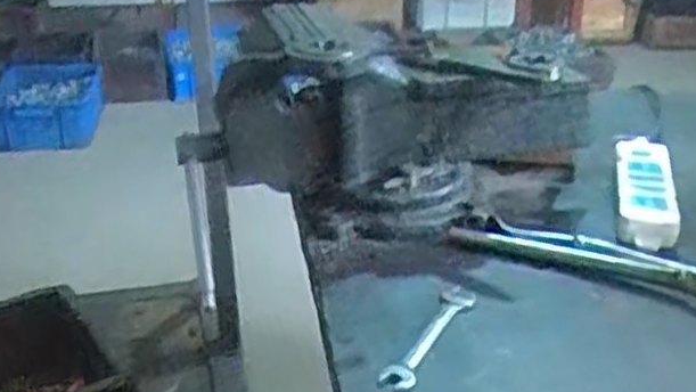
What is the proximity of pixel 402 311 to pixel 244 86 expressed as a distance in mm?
252

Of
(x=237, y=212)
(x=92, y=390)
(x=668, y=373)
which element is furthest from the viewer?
(x=237, y=212)

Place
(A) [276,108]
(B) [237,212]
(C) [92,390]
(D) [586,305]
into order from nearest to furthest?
(D) [586,305]
(A) [276,108]
(C) [92,390]
(B) [237,212]

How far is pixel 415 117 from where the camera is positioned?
893 millimetres

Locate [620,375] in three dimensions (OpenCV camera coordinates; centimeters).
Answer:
(20.4, 13.5, 68.4)

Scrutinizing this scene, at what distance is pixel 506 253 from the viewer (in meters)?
0.834

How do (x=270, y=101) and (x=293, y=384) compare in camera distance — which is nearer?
(x=270, y=101)

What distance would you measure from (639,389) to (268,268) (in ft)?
2.521

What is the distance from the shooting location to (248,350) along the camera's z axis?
1.428m

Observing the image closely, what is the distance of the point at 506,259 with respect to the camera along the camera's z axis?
2.725 feet

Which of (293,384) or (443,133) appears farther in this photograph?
(293,384)

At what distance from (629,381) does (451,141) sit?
321 millimetres

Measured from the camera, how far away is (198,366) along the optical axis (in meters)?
1.446

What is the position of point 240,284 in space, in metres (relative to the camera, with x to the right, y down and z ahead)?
(-0.168, 0.138, 1.399)

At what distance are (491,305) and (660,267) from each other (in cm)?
15.8

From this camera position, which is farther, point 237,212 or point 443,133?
point 237,212

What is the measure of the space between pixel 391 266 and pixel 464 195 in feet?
0.414

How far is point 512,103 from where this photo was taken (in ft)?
2.971

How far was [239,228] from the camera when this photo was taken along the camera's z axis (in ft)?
4.345

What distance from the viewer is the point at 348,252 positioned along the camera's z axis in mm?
869

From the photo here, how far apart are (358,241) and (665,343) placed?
0.973 ft

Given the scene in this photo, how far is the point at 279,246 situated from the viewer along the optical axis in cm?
132.4

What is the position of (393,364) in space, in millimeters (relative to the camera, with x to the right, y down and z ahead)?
(34, 127, 683)
